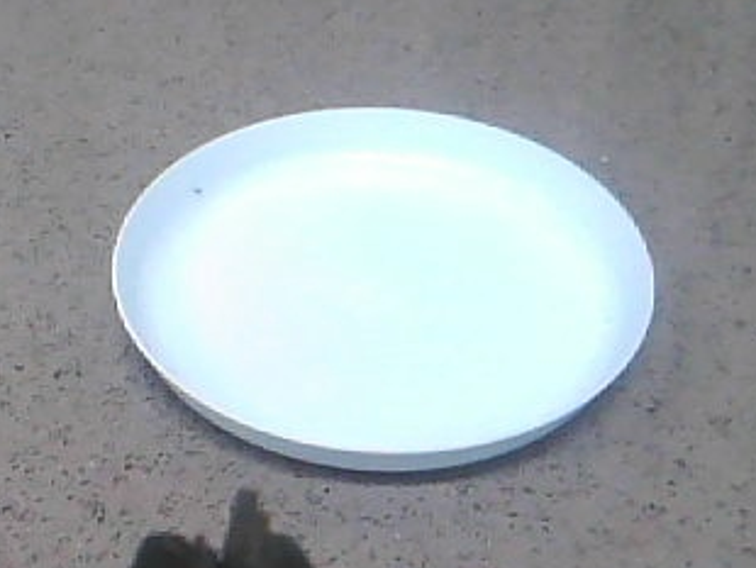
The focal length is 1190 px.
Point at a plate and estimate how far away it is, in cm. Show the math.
Location: (374, 291)
Opposite edges: (113, 288), (652, 288)
Span in the image = 652 - 113 = 539 px
Physical span ≈ 18.0 cm
Distance from the camera = focal length × physical span / span in the image = 1190 × 18.0 / 539 = 39.7 cm
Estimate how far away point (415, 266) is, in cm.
43.8
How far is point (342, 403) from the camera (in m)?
0.387
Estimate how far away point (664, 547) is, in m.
0.343
